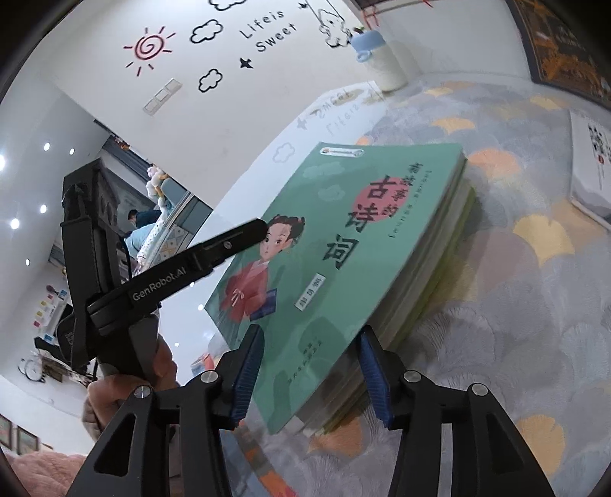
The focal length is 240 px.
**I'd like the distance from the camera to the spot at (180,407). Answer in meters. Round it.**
0.06 m.

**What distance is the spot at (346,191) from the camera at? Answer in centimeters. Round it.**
18 cm.

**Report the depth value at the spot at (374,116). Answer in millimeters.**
326 mm.

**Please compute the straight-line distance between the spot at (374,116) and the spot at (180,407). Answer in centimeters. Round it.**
43 cm.

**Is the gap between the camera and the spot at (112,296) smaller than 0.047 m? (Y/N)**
N.

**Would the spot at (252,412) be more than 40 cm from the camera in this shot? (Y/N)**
N.

